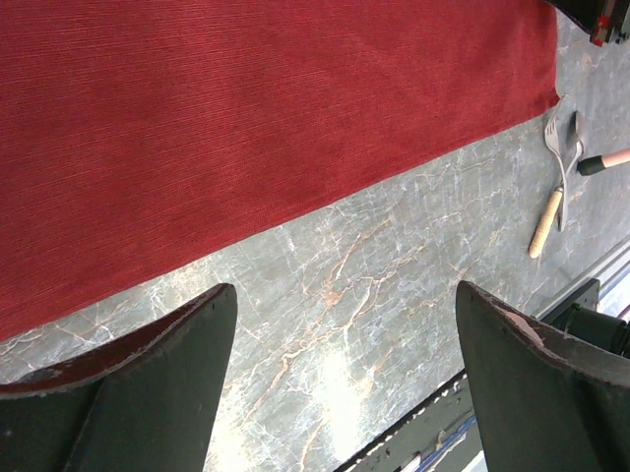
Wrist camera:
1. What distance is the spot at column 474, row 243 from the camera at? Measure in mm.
362 millimetres.
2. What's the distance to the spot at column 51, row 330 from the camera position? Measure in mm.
181 millimetres.
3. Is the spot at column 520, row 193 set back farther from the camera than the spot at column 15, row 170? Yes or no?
Yes.
